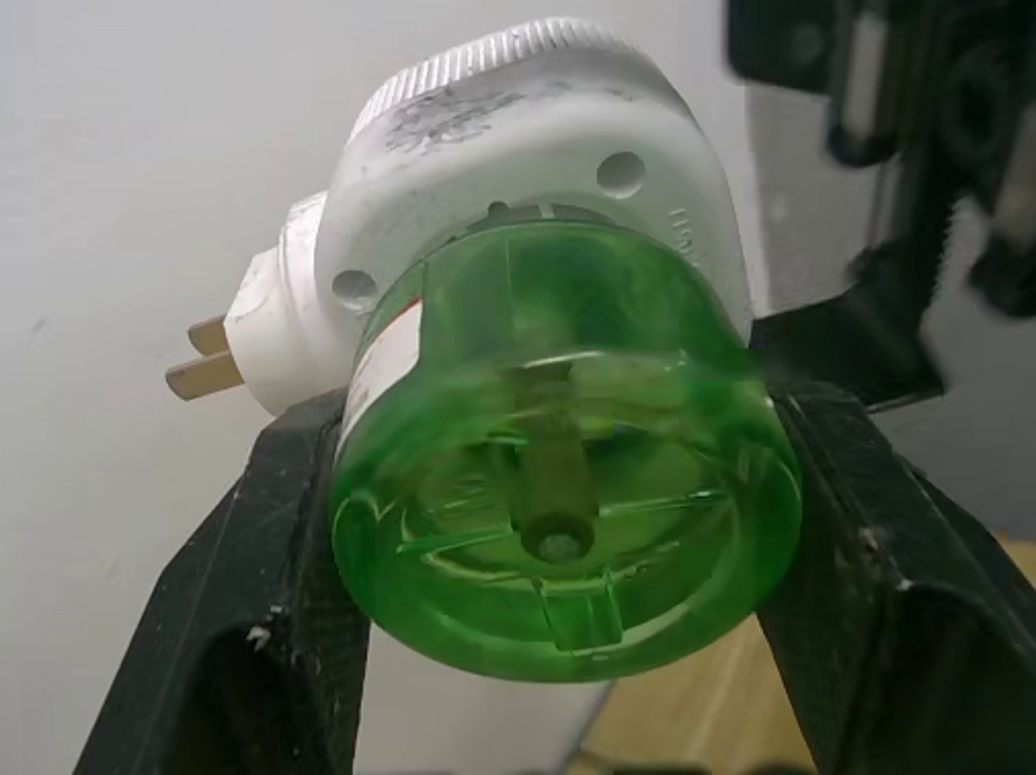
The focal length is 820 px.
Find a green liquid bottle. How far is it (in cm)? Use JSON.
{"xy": [567, 493], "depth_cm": 7.0}
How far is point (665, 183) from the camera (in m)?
0.097
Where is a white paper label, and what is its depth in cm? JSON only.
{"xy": [388, 359], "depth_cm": 7.5}
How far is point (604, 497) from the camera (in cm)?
7.1
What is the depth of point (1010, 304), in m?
0.111
